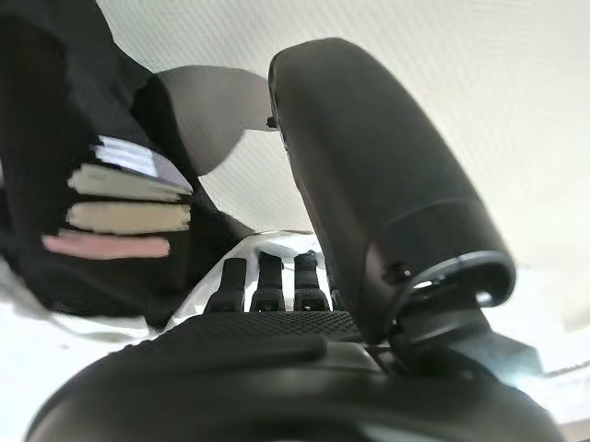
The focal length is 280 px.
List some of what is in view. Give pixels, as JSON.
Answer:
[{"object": "dark garment", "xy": [54, 167]}]

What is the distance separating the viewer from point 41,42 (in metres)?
0.108

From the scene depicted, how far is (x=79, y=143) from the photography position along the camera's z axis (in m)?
0.126
